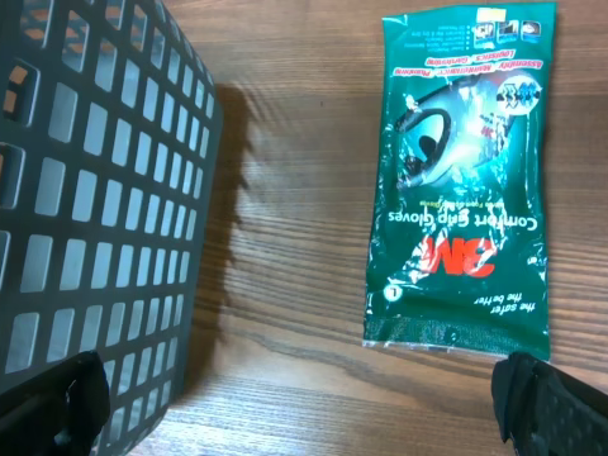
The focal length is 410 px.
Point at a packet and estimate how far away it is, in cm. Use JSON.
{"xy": [459, 248], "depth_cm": 33.1}
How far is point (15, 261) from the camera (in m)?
0.176
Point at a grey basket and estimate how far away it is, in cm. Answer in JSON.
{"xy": [65, 133], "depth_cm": 19.7}
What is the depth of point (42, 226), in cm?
18.8
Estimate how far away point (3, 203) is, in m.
0.168
